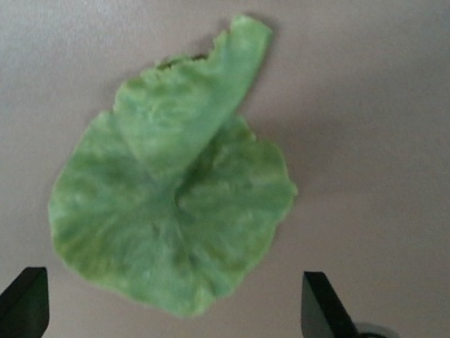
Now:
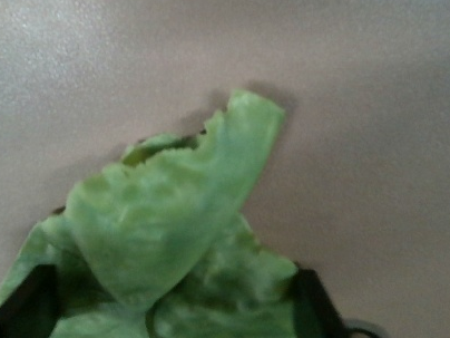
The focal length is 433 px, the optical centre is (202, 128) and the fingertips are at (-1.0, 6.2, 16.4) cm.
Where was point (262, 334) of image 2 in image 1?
[258, 206]
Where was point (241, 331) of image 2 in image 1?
[242, 204]
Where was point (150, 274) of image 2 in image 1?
[174, 152]
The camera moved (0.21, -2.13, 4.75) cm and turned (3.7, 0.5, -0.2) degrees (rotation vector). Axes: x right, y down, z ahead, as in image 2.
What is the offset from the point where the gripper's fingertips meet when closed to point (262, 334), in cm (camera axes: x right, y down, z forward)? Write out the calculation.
Match in image 1: (258, 206)
Lens distortion: small
Corrected for the turn = (258, 206) rotated by (-3.7, -0.5, 0.2) degrees = (255, 235)
Shift in y = 235 - 334 = -99 px
Pixels from centre = 235 - 128 = 107 px
Depth = (focal length × move down - pixels from centre × move ahead) / shift = (433 × (-2.13) - 107 × 4.75) / (-99) = (-922.29 - 508.25) / (-99) = -1430.54 / (-99) = 14.4 cm
Right of the camera = (x - centre x) × depth / focal length = (262 - 202) × 14.4 / 433 = 2.0 cm
Down from the camera = (y - centre y) × depth / focal length = (334 - 128) × 14.4 / 433 = 6.9 cm
Offset = (right, down, depth) - fingertips = (2.0, 6.9, 14.4) - (-1.0, 6.2, 16.4) = (3.0, 0.7, -2.0) cm
Between the fingers? maybe
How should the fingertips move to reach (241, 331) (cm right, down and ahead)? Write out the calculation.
Match in image 1: (242, 204)
Lens distortion: small
Corrected for the turn = (242, 204) rotated by (-3.7, -0.5, 0.2) degrees = (238, 233)
Shift in y = 233 - 331 = -98 px
Pixels from centre = 233 - 128 = 105 px
Depth = (focal length × move down - pixels from centre × move ahead) / shift = (433 × (-2.13) - 105 × 4.75) / (-98) = (-922.29 - 498.75) / (-98) = -1421.04 / (-98) = 14.5 cm
Right of the camera = (x - centre x) × depth / focal length = (241 - 202) × 14.5 / 433 = 1.3 cm
Down from the camera = (y - centre y) × depth / focal length = (331 - 128) × 14.5 / 433 = 6.8 cm
Offset = (right, down, depth) - fingertips = (1.3, 6.8, 14.5) - (-1.0, 6.2, 16.4) = (2.3, 0.6, -1.9) cm
Between the fingers? maybe
